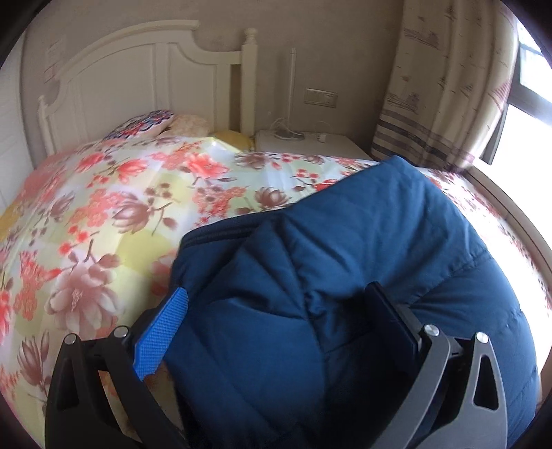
The scene depth at the dark blue padded jacket located at (344, 241) is 12.0 cm.
The vector from the white headboard located at (138, 69) to the spot at (95, 235) has a length of 105.5 cm.
A string stretched from the spot at (153, 139) to the floral quilt located at (121, 207) would measure 21.5 cm.
The photo places the white nightstand located at (310, 145) at a depth of 89.7 cm.
In this image, the depth of the floral quilt located at (121, 207) is roughly 20.4 cm.
